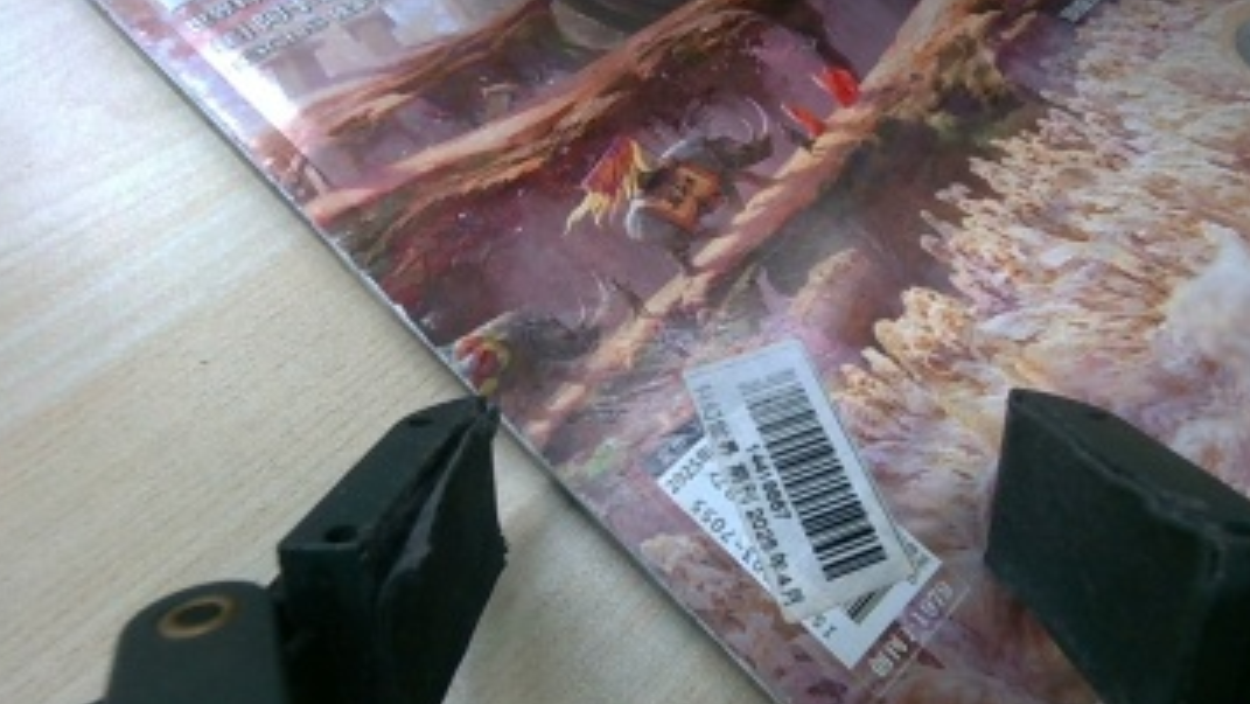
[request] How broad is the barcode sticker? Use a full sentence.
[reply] The span of the barcode sticker from edge to edge is 1.9 cm.
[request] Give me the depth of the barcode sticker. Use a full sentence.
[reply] The z-distance from the camera to the barcode sticker is 10.7 cm.
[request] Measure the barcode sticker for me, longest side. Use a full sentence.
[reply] The maximum extent of the barcode sticker is roughly 3.8 cm.
